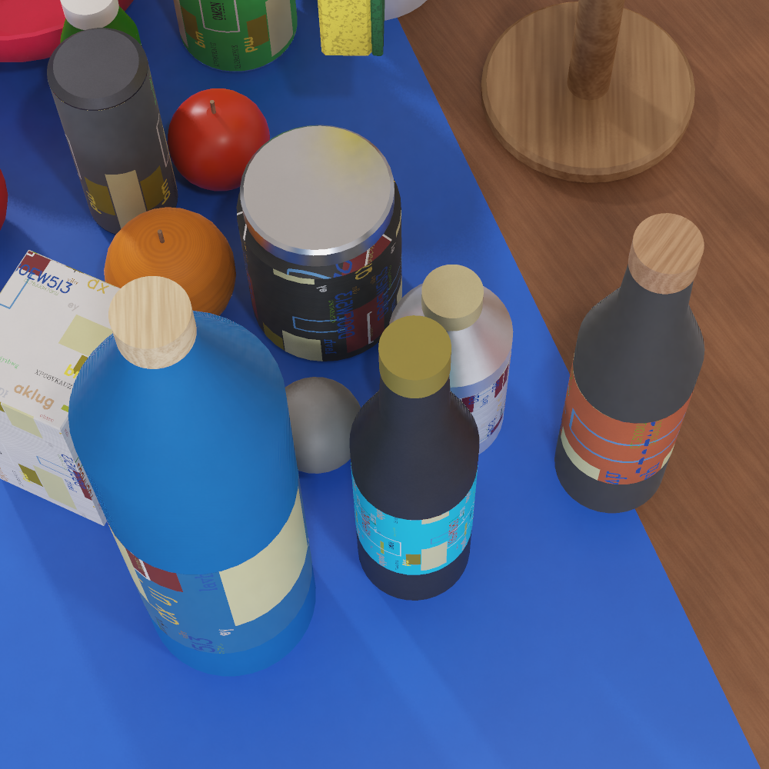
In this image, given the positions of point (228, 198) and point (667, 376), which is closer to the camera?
point (667, 376)

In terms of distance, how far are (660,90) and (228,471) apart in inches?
18.56

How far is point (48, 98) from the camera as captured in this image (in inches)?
40.06

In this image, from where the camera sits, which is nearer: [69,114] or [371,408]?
[371,408]

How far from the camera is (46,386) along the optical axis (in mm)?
791

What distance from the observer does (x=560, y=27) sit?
3.346ft

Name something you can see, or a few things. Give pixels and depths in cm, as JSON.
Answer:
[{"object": "ball", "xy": [321, 423], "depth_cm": 86.3}]

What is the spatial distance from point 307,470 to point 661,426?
7.65 inches

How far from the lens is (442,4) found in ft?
3.434

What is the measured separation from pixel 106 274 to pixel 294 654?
0.762 feet

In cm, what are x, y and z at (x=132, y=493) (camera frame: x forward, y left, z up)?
(64.5, 9.8, -4.2)

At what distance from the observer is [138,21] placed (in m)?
1.043

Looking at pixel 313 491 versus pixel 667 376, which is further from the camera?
pixel 313 491

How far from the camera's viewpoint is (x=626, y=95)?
0.996 metres

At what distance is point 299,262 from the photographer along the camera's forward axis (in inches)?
33.02

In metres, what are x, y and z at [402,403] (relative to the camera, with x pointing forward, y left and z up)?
(0.693, -0.008, -0.008)

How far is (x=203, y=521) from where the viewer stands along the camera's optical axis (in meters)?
0.663

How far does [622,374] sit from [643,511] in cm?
15.5
